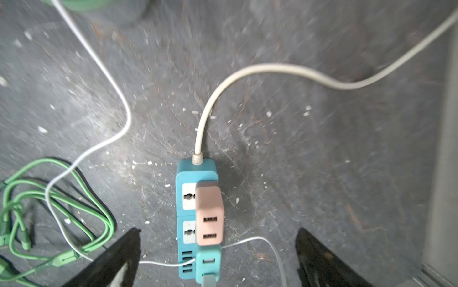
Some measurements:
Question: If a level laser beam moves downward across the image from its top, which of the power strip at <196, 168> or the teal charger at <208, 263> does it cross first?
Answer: the power strip

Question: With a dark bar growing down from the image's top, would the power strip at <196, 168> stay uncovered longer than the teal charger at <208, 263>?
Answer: no

